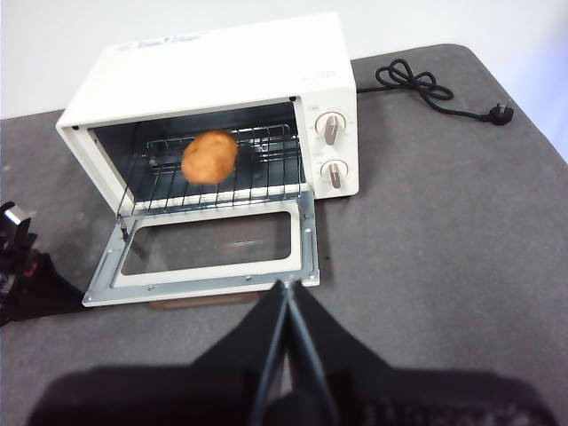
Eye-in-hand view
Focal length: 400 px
From the lens, the cream-white oven @ x=222, y=67 is about 51.7 cm away.
The camera is separated from the surface at x=274, y=301 by 11.1 cm.
The depth of the surface at x=310, y=25 exceeds that of the surface at x=390, y=347 by 12.0 cm.
The surface at x=237, y=75 sits 49.7 cm from the camera.
Measured point to point, the brown-orange potato @ x=209, y=155 and the surface at x=224, y=210 are 9.3 cm apart.
